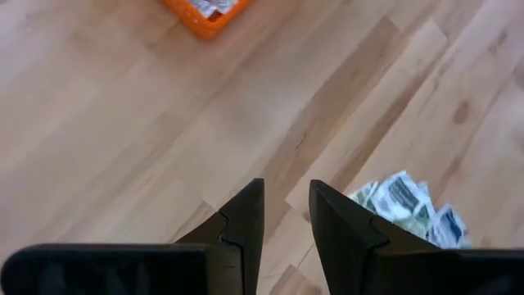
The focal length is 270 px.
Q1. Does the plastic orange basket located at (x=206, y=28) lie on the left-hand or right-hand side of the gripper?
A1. left

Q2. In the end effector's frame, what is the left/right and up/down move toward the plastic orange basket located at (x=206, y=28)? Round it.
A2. 6 cm to the left, 7 cm up

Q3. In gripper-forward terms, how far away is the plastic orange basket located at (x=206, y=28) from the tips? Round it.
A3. 13 cm

